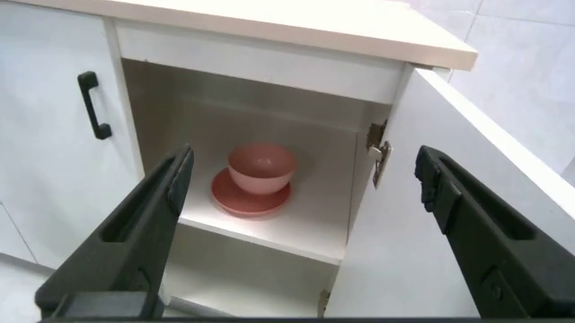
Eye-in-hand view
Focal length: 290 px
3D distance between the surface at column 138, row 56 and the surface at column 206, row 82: 49 centimetres.
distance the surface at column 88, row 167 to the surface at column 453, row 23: 85 centimetres.
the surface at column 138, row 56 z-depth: 38 centimetres.
